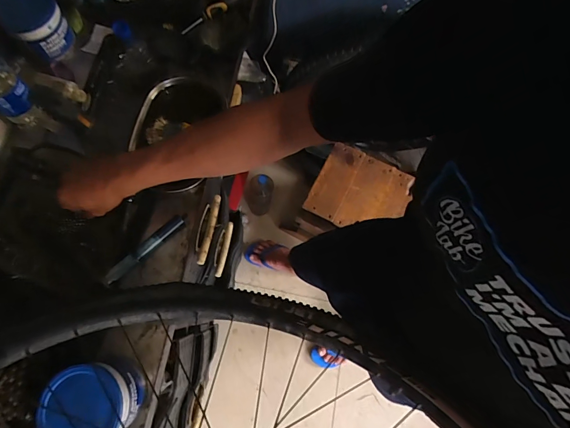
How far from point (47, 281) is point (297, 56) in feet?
3.60

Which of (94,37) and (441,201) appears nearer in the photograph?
(441,201)

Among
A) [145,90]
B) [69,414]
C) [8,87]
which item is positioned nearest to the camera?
[69,414]

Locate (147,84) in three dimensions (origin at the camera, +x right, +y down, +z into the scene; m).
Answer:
(-0.259, -0.242, 0.629)

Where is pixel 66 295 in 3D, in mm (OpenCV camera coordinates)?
(-339, 126, 507)

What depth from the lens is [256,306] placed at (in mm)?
514

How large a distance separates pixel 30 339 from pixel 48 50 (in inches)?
20.45

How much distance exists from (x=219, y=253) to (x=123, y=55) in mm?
482

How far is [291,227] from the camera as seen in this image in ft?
4.71

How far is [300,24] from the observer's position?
112.8 centimetres

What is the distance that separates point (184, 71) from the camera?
0.61m

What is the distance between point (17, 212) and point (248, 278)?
3.092 feet

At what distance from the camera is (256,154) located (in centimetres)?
44.5

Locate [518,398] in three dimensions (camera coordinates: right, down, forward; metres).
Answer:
(0.235, 0.187, 0.378)

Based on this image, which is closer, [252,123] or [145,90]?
[252,123]

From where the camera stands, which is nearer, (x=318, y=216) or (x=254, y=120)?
(x=254, y=120)

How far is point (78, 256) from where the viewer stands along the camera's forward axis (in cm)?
52.3

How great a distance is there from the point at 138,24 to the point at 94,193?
380 millimetres

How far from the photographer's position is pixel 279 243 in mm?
1412

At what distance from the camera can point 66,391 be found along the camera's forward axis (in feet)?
1.31

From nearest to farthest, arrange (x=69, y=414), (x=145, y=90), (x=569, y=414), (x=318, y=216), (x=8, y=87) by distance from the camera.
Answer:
1. (x=569, y=414)
2. (x=69, y=414)
3. (x=8, y=87)
4. (x=145, y=90)
5. (x=318, y=216)

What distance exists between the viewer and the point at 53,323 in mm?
388

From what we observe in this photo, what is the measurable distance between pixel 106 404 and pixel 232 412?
0.96m
